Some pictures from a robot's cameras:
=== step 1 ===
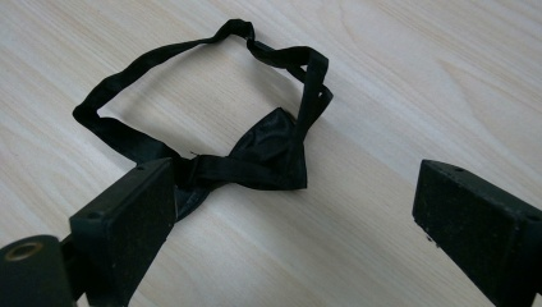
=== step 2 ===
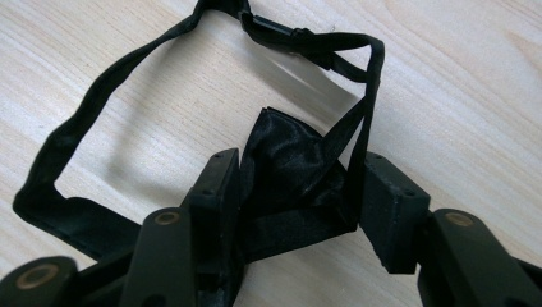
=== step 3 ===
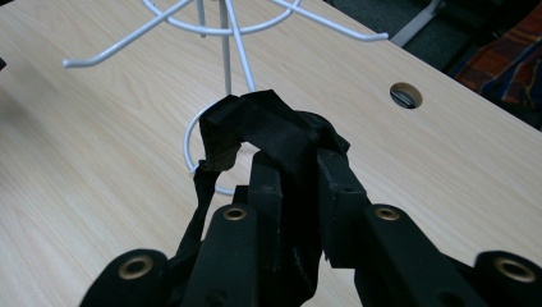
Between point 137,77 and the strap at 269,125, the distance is 0.354 m.
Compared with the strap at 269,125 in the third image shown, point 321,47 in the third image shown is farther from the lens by 0.337 m.
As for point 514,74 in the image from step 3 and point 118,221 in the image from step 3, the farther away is point 514,74 in the image from step 3.
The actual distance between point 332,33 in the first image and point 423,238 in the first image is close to 0.130 m.
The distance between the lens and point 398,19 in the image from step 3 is 1.399 m.
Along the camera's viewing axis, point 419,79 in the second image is 0.117 m out.
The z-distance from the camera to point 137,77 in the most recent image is 0.384 m.
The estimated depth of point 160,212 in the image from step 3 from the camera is 0.305 m.
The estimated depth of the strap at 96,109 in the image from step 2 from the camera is 0.119 m.
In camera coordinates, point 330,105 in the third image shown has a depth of 0.386 m.
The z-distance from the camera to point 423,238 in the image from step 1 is 0.153 m.
